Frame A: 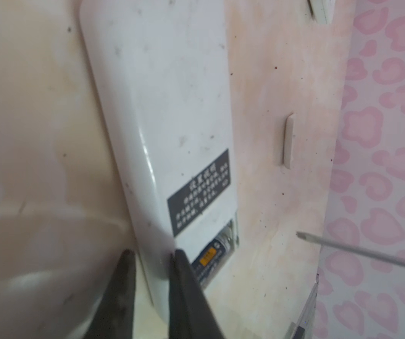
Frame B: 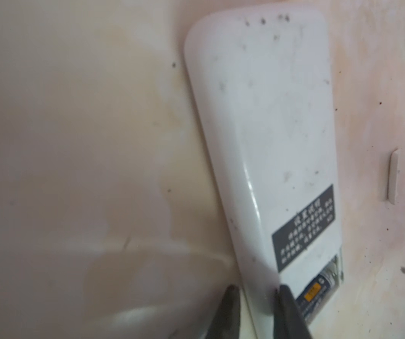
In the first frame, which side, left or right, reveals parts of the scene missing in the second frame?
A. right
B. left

A. right

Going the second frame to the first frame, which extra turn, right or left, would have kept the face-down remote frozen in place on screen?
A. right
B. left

B. left

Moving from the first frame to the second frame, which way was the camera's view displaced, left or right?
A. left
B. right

A. left

